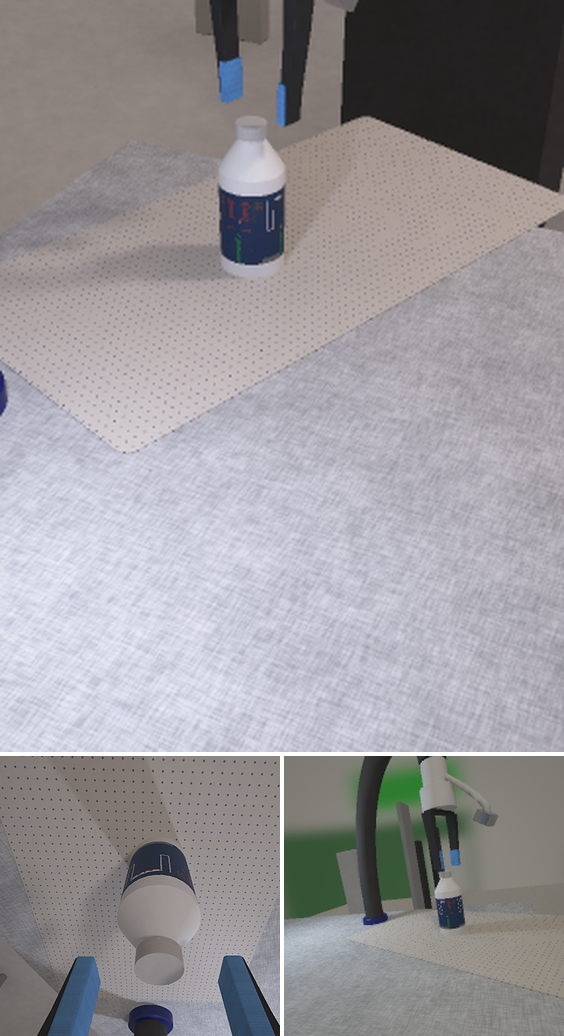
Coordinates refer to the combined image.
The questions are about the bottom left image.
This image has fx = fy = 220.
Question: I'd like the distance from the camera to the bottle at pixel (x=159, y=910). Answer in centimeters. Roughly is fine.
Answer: It's roughly 14 cm from the lens.

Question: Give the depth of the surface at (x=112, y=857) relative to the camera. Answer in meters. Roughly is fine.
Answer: Approximately 0.26 m.

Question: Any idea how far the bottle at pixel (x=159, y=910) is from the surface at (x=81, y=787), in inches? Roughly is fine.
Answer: Looks like 6 in.

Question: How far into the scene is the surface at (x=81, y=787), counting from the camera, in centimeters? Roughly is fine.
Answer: Looks like 22 cm.

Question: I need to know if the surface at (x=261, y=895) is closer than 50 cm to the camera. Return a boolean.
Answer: true

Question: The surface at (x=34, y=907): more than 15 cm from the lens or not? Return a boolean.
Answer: true

